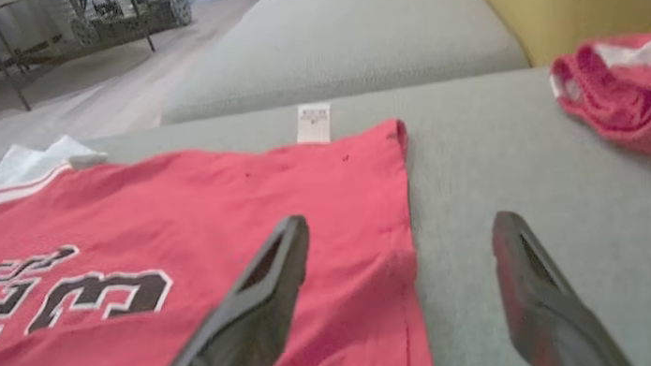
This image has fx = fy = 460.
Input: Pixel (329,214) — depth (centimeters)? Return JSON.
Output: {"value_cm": 28.5}
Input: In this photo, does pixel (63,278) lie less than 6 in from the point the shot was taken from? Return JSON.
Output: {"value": false}
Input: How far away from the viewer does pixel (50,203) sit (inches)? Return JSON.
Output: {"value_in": 15.0}
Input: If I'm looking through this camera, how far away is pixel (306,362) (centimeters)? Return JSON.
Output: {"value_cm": 19.2}
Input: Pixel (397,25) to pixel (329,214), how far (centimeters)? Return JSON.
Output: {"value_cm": 49.4}
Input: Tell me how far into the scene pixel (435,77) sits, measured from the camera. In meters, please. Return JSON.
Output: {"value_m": 0.612}
